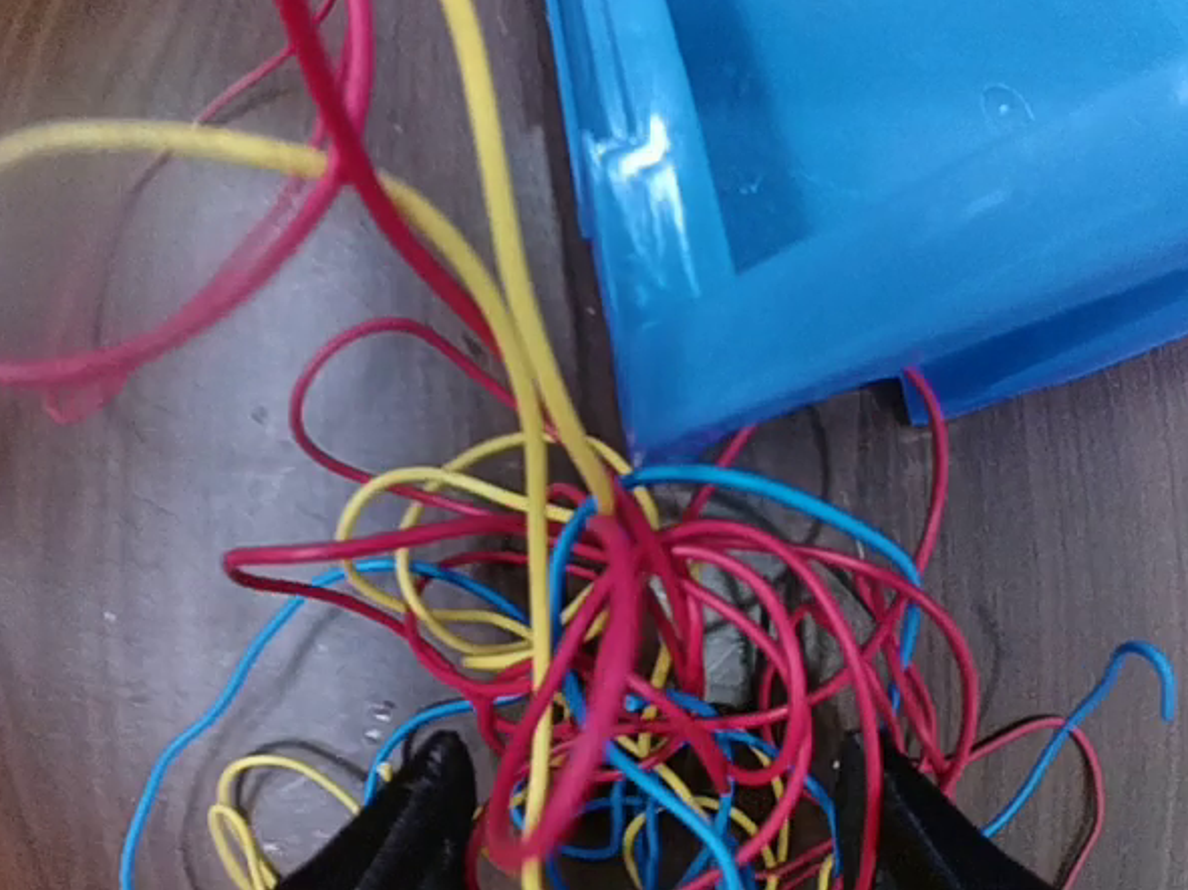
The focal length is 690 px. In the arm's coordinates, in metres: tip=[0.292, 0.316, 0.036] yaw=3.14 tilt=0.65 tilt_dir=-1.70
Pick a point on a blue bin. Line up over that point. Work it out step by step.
Blue bin: at (1029, 178)
Going straight down, the gripper lands at: (655, 771)
Offset right in the picture ≈ 0.019 m
Offset up in the picture ≈ 0.055 m
Picture right, in the arm's axes = (cos(yaw), sin(yaw)) = (cos(3.14), sin(3.14)) = (-1.000, 0.002)
Picture up, in the arm's axes = (-sin(yaw), cos(yaw)) = (-0.002, -1.000)
Move = offset right × picture right + offset up × picture up = 0.019 × (-1.000, 0.002) + 0.055 × (-0.002, -1.000) = (-0.019, -0.055) m
Goal = tip + move = (0.292, 0.316) + (-0.019, -0.055) = (0.273, 0.261) m
Length of the move = √((-0.019)² + (-0.055)²) = 0.058 m
Lined up to begin with (within 0.02 m)? 0.058 ≥ 0.02, so no
